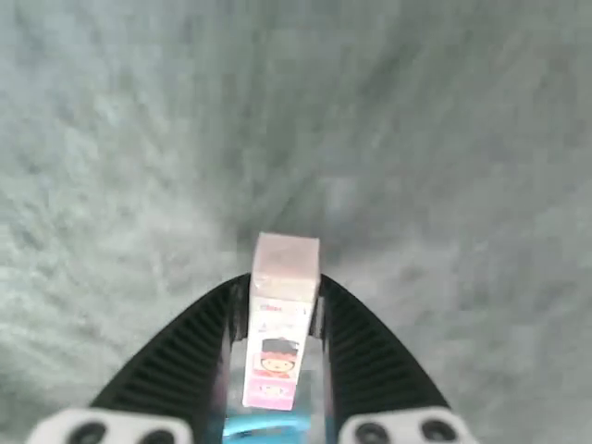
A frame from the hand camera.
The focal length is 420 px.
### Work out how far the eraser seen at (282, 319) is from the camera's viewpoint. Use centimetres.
It's roughly 11.3 cm from the lens.

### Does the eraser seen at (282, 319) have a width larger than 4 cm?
no

